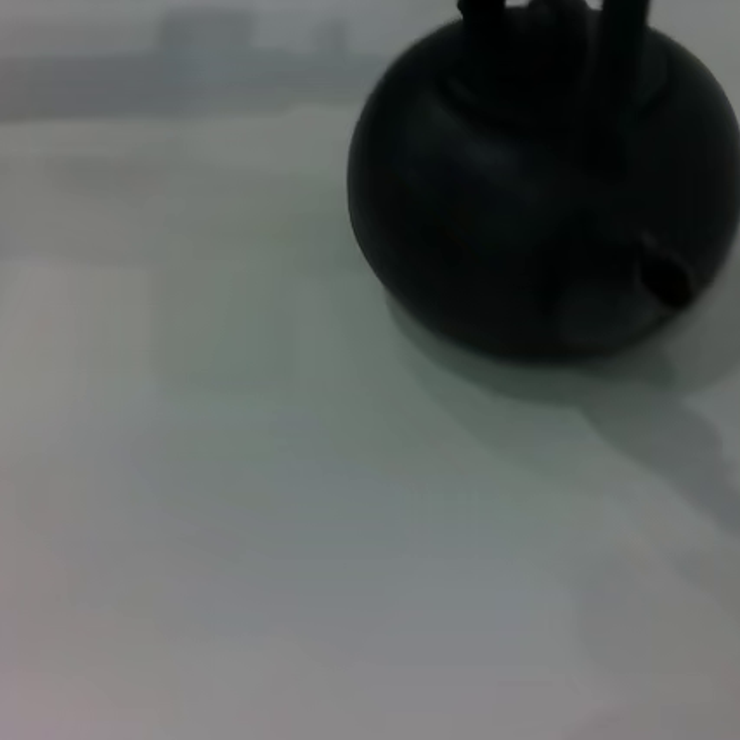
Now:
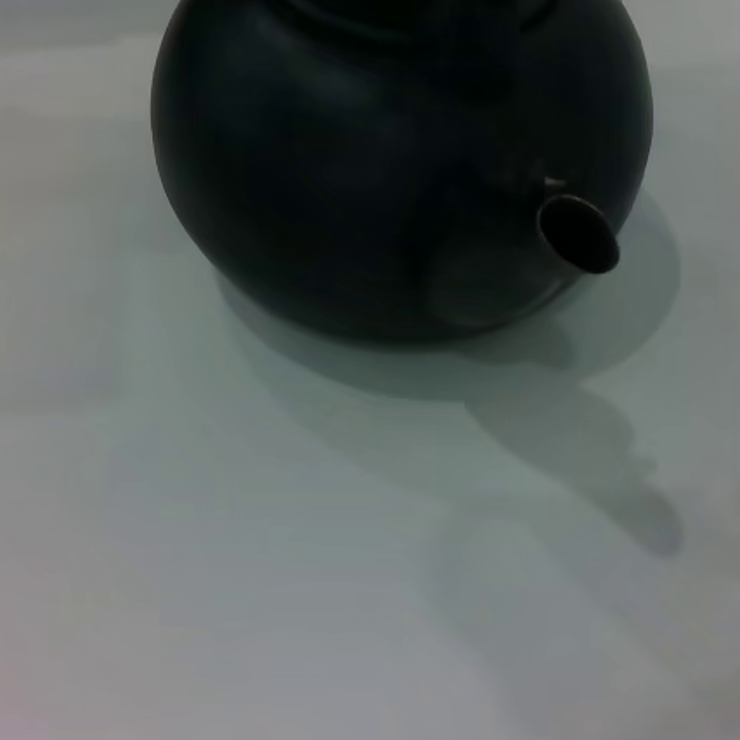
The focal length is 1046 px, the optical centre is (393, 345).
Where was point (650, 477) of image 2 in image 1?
[733, 476]
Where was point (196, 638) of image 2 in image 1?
[372, 573]
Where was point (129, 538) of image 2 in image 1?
[322, 498]
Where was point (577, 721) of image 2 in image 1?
[661, 655]
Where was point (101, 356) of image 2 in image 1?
[301, 361]
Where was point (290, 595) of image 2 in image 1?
[442, 547]
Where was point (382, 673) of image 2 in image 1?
[510, 608]
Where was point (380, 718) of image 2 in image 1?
[508, 640]
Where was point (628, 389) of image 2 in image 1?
[720, 405]
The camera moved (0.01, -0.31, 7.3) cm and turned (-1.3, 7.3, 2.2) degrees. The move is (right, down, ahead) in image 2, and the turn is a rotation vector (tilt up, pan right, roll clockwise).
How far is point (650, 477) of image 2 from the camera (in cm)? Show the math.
Match in image 1: (733, 476)
Lens distortion: small
Corrected for the turn = (733, 476) rotated by (1.3, -7.3, -2.2) degrees = (594, 438)
Shift in x = 594 − 650 = -56 px
Pixels from centre = 594 − 393 = 201 px
Depth = (focal length × move right − pixels from centre × move ahead) / shift = (1046 × 0.01 − 201 × 7.3) / (-56) = (10.46 − 1467.3) / (-56) = -1456.84 / (-56) = 26.0 cm
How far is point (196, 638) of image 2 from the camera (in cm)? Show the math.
Match in image 1: (372, 573)
Lens distortion: small
Corrected for the turn = (372, 573) rotated by (1.3, -7.3, -2.2) degrees = (246, 554)
Shift in y = 554 − 638 = -84 px
Pixels from centre = 554 − 345 = 209 px
Depth = (focal length × move down − pixels from centre × move ahead) / shift = (1046 × (-0.31) − 209 × 7.3) / (-84) = (-324.26 − 1525.7) / (-84) = -1849.96 / (-84) = 22.0 cm
